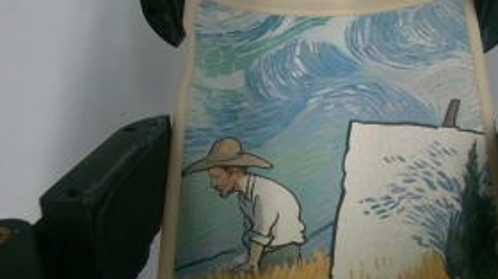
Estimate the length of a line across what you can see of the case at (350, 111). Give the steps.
Physical size ~ 7.0 cm
Edges: (175, 111), (491, 111)
Size in the image = 491 - 175 = 316 px
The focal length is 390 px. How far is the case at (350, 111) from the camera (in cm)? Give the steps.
Depth = focal length * physical size / size in the image = 390 * 7.0 / 316 = 8.6 cm
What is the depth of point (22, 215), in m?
0.200
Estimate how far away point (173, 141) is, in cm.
8.3
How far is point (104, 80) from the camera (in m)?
0.217
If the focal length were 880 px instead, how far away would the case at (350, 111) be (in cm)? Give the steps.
Depth = focal length * physical size / size in the image = 880 * 7.0 / 316 = 19.5 cm
